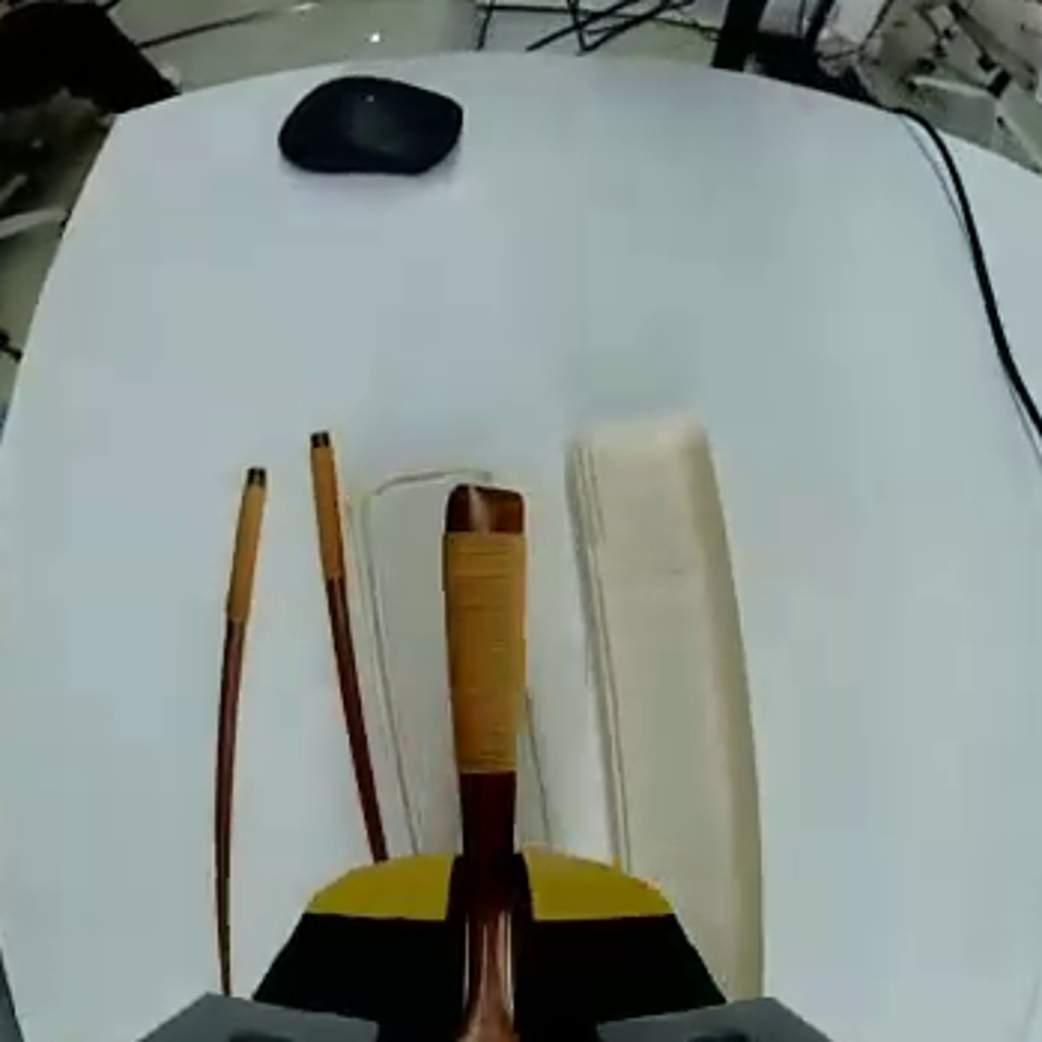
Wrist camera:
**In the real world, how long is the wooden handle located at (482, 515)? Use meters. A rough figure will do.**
~0.06 meters

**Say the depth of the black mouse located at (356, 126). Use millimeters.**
~263 millimeters

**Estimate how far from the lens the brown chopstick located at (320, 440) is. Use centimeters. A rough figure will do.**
~25 centimeters

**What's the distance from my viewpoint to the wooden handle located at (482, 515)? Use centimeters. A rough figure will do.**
~13 centimeters

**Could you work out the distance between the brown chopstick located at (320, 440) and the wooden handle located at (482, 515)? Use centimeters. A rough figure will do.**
~15 centimeters

